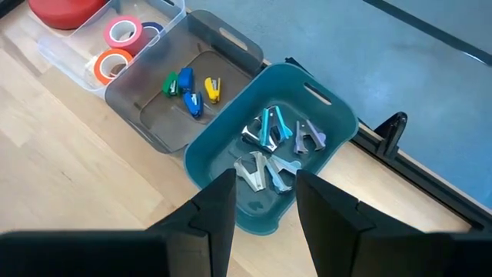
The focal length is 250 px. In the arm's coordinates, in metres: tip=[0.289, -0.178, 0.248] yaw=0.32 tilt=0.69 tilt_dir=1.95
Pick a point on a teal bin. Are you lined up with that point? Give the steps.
Teal bin: at (327, 104)
Spot straight below the gripper: (261, 210)
Offset right in the image ≈ 0.092 m
Offset up in the image ≈ 0.137 m
Image right, in the arm's axes = (cos(yaw), sin(yaw)) = (cos(0.32), sin(0.32)) = (0.949, 0.315)
Image up, in the arm's axes = (-sin(yaw), cos(yaw)) = (-0.315, 0.949)
Move = offset right × image right + offset up × image up = 0.092 × (0.949, 0.315) + 0.137 × (-0.315, 0.949) = (0.044, 0.159) m
Goal = tip + move = (0.289, -0.178) + (0.044, 0.159) = (0.333, -0.019) m
Length of the move = √(0.044² + 0.159²) = 0.165 m
Lined up (within 0.02 m)? 0.165 ≥ 0.02, so no
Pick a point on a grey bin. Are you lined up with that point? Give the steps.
Grey bin: at (142, 101)
Spot straight below the gripper: (261, 210)
Offset right in the image ≈ -0.189 m
Offset up in the image ≈ 0.170 m
Image right, in the arm's axes = (cos(yaw), sin(yaw)) = (cos(0.32), sin(0.32)) = (0.949, 0.315)
Image up, in the arm's axes = (-sin(yaw), cos(yaw)) = (-0.315, 0.949)
Move = offset right × image right + offset up × image up = -0.189 × (0.949, 0.315) + 0.170 × (-0.315, 0.949) = (-0.233, 0.102) m
Goal = tip + move = (0.289, -0.178) + (-0.233, 0.102) = (0.056, -0.076) m
Length of the move = √((-0.233)² + 0.102²) = 0.254 m
Lined up (within 0.02 m)? 0.254 ≥ 0.02, so no
